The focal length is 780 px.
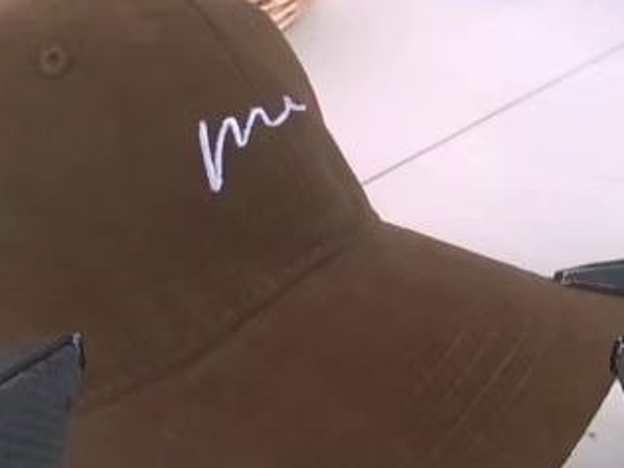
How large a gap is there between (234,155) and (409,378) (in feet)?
0.232

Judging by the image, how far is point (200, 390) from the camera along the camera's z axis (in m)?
0.185

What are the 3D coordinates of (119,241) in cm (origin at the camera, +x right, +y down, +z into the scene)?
(-4.7, 0.2, 18.7)

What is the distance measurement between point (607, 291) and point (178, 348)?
0.123 metres

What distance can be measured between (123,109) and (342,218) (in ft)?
0.210

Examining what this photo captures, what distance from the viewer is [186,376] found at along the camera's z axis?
0.187 meters

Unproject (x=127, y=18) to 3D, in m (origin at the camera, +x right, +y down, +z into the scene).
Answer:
(-0.047, -0.054, 0.198)

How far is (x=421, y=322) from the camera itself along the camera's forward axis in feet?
0.642

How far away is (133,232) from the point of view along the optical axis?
0.188 metres

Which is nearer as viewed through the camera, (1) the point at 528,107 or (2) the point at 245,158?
(2) the point at 245,158

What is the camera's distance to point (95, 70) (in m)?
0.192

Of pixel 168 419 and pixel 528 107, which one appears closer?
pixel 168 419

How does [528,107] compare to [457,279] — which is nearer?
[457,279]

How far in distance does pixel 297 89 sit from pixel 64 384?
0.460ft

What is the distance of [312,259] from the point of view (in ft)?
0.667

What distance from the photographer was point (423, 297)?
20.1cm

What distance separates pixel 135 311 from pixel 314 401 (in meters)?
0.049

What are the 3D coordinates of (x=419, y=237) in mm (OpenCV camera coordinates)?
(30, 2, 223)

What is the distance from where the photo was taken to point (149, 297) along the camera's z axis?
7.41 inches

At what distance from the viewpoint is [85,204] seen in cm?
18.6

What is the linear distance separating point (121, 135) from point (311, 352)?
0.070m
